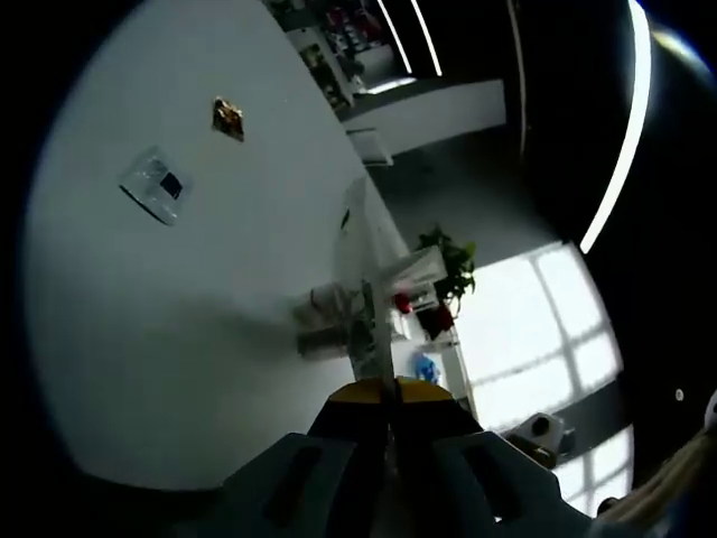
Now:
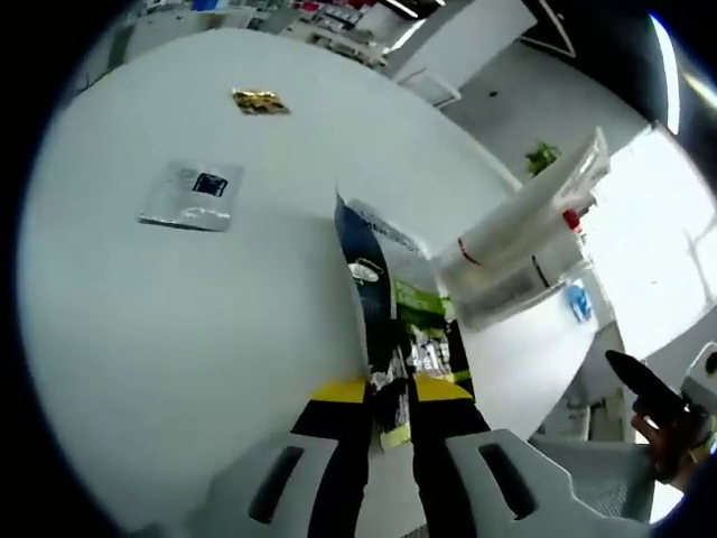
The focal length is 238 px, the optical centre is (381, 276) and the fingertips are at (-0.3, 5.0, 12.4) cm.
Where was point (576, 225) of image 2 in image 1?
[404, 307]
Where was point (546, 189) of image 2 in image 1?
[388, 273]
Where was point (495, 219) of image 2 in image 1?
[341, 282]
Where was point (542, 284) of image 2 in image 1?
[350, 340]
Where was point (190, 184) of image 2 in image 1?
[158, 177]
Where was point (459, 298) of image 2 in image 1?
[300, 330]
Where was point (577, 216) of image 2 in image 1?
[407, 300]
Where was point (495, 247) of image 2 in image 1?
[335, 303]
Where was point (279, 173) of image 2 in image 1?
[215, 195]
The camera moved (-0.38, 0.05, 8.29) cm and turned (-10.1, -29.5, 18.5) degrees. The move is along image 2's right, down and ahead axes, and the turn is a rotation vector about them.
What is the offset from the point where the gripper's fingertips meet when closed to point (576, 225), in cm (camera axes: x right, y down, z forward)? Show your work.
In image 1: (404, 307)
Lens distortion: too large to triangulate
Depth by eye ≈ 15.4 cm
Right of the camera ≈ 17.2 cm
Down from the camera ≈ -4.5 cm
Offset = (right, down, depth) - fingertips = (17.2, -4.5, 15.4) - (-0.3, 5.0, 12.4) = (17.5, -9.5, 3.0) cm
Is that point where the fingertips would close? no
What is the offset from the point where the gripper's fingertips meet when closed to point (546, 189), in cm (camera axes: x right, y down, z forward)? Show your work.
In image 1: (388, 273)
Lens distortion: too large to triangulate
Depth by eye ≈ 13.0 cm
Right of the camera ≈ 11.6 cm
Down from the camera ≈ -6.1 cm
Offset = (right, down, depth) - fingertips = (11.6, -6.1, 13.0) - (-0.3, 5.0, 12.4) = (11.9, -11.1, 0.6) cm
Is that point where the fingertips would close? no
